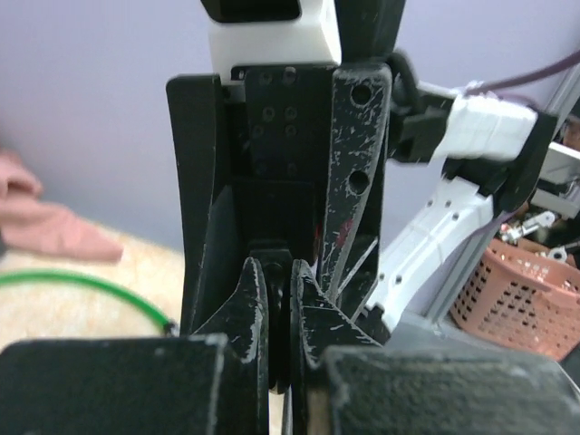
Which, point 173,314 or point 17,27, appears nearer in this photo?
point 173,314

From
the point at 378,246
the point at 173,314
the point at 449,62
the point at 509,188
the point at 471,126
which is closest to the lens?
the point at 378,246

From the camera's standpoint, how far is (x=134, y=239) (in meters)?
0.676

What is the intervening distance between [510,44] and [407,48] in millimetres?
160

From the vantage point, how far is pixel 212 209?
15.7cm

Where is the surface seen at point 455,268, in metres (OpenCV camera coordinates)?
(0.322, 0.100, 0.768)

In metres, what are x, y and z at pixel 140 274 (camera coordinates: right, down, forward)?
(-0.230, 0.087, 0.596)

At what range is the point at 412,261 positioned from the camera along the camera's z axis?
45.1 centimetres

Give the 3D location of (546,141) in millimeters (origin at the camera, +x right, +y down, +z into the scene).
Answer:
(278, -82, 425)

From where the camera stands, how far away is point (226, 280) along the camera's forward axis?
0.543 ft

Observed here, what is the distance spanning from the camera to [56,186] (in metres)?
0.761

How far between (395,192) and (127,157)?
50.4 centimetres

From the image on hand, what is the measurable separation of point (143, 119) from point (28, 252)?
0.977ft

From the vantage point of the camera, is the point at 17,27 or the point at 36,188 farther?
the point at 17,27

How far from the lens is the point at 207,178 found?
0.522ft

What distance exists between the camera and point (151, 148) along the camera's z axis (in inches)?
28.42

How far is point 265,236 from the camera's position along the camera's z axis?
19.4 centimetres

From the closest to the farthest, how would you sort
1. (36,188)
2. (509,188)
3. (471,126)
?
1. (471,126)
2. (509,188)
3. (36,188)

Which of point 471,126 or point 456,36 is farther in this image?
point 456,36

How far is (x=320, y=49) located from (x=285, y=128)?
3.5cm

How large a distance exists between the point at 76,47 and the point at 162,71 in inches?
6.15

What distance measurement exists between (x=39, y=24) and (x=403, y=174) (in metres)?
0.685

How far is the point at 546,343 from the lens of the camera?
0.788m
